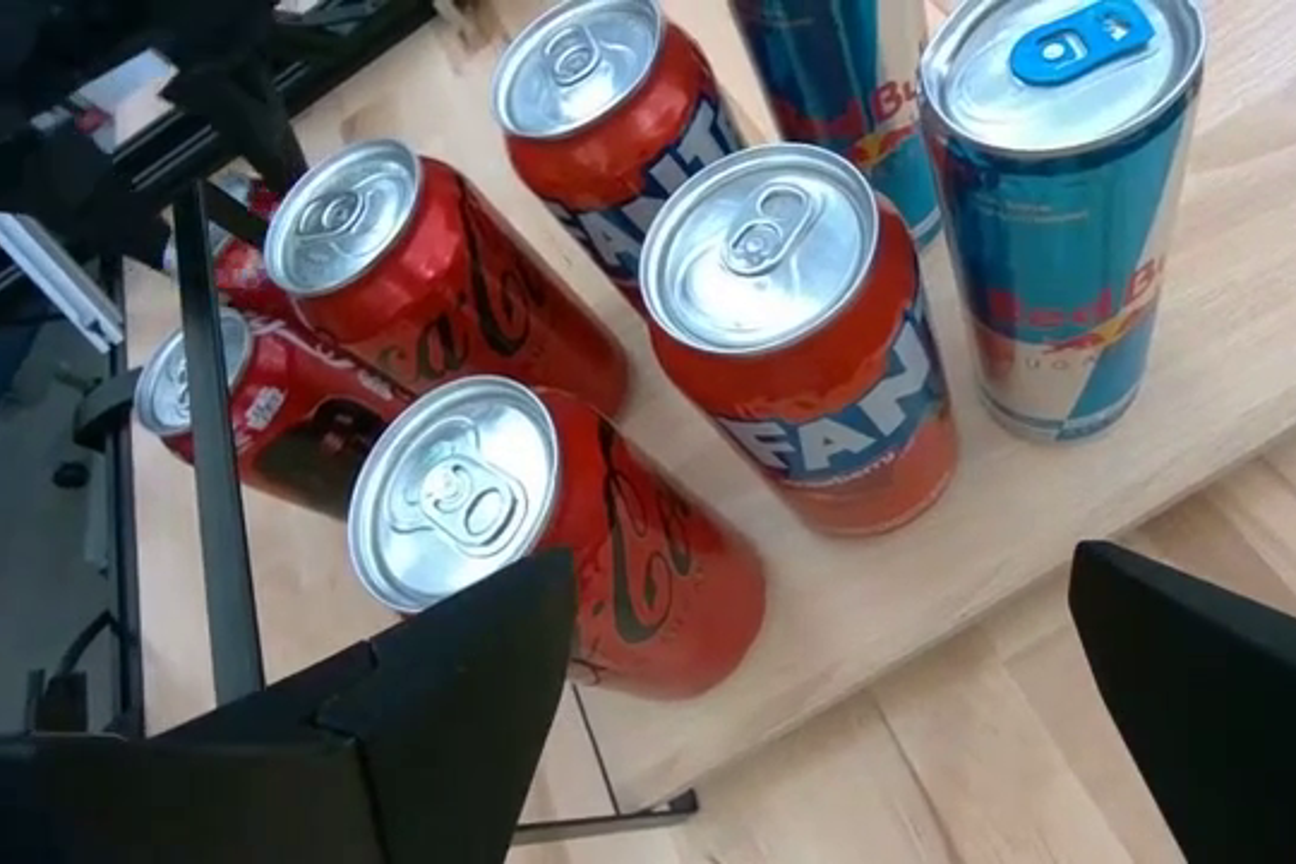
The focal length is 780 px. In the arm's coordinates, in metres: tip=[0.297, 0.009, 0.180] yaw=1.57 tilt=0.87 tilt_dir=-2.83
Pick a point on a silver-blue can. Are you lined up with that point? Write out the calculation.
Silver-blue can: at (1062, 80)
Where the gripper would land, going straight down: (973, 719)
Error right in the picture ≈ 0.046 m
Error up in the picture ≈ 0.094 m
Picture right, in the arm's axes = (cos(yaw), sin(yaw)) = (cos(1.57), sin(1.57)) = (0.001, 1.000)
Picture up, in the arm's axes = (-sin(yaw), cos(yaw)) = (-1.000, 0.001)
Move = error right × picture right + error up × picture up = 0.046 × (0.001, 1.000) + 0.094 × (-1.000, 0.001) = (-0.094, 0.046) m
New position = tip + move = (0.297, 0.009) + (-0.094, 0.046) = (0.203, 0.055) m
Distance to move = √((-0.094)² + 0.046²) = 0.105 m
Lined up (within 0.02 m)? 0.105 ≥ 0.02, so no
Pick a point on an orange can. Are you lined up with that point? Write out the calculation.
Orange can: at (783, 296)
Where the gripper would land, going straight down: (973, 719)
Error right in the picture ≈ -0.013 m
Error up in the picture ≈ 0.067 m
Picture right, in the arm's axes = (cos(yaw), sin(yaw)) = (cos(1.57), sin(1.57)) = (0.001, 1.000)
Picture up, in the arm's axes = (-sin(yaw), cos(yaw)) = (-1.000, 0.001)
Move = error right × picture right + error up × picture up = -0.013 × (0.001, 1.000) + 0.067 × (-1.000, 0.001) = (-0.067, -0.013) m
New position = tip + move = (0.297, 0.009) + (-0.067, -0.013) = (0.230, -0.004) m
Distance to move = √((-0.067)² + (-0.013)²) = 0.068 m
Lined up (within 0.02 m)? 0.068 ≥ 0.02, so no
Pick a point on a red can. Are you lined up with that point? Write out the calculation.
Red can: at (507, 476)
Where the gripper would land, going straight down: (973, 719)
Error right in the picture ≈ -0.073 m
Error up in the picture ≈ 0.033 m
Picture right, in the arm's axes = (cos(yaw), sin(yaw)) = (cos(1.57), sin(1.57)) = (0.001, 1.000)
Picture up, in the arm's axes = (-sin(yaw), cos(yaw)) = (-1.000, 0.001)
Move = error right × picture right + error up × picture up = -0.073 × (0.001, 1.000) + 0.033 × (-1.000, 0.001) = (-0.033, -0.073) m
New position = tip + move = (0.297, 0.009) + (-0.033, -0.073) = (0.264, -0.064) m
Distance to move = √((-0.033)² + (-0.073)²) = 0.080 m
Lined up (within 0.02 m)? 0.080 ≥ 0.02, so no
